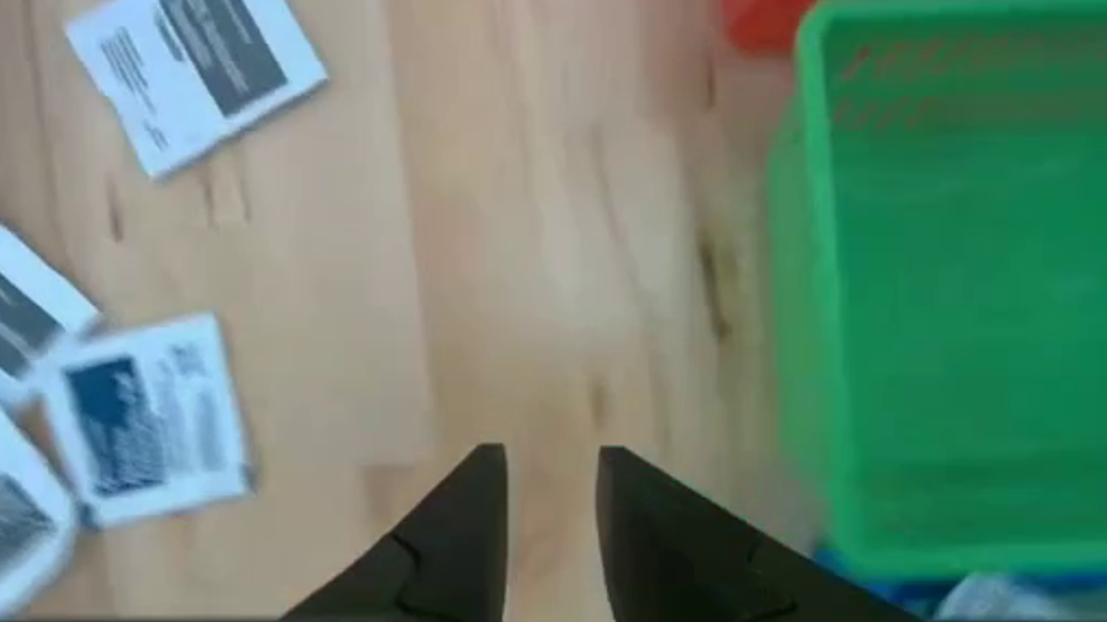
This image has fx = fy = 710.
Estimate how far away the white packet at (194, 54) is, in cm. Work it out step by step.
Real span ≈ 5.4 cm
Edges: (114, 101), (284, 2)
Span in pixels = √((284 − 114)² + (101 − 2)²) = 197 px
Distance from the camera = focal length × real span ÷ span in pixels = 710 × 5.4 ÷ 197 = 19.5 cm
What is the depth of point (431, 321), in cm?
19.4
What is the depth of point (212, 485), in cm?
19.4
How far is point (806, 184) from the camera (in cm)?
14.0
